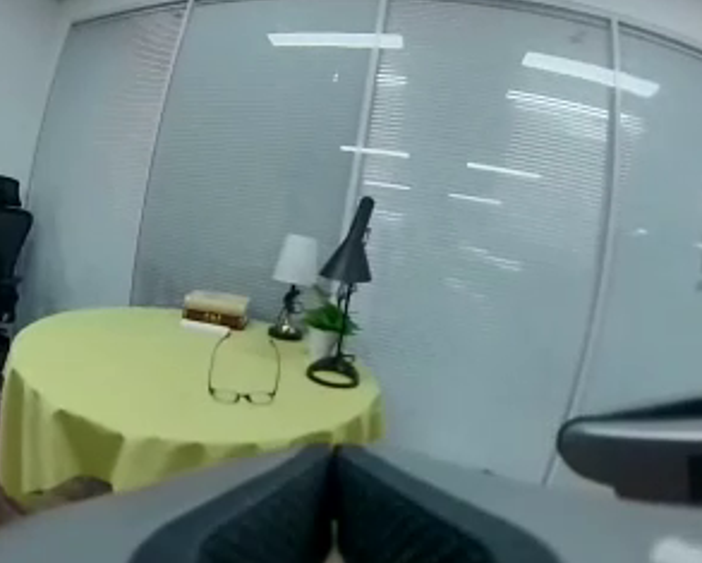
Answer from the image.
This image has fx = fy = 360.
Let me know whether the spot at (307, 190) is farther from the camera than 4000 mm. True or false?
False.
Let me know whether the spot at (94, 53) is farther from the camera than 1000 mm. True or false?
True.
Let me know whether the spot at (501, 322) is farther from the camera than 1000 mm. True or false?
True.
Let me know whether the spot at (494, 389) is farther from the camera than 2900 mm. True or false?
False.
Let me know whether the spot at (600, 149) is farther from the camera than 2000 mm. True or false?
False.
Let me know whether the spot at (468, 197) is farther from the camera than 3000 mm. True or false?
False.
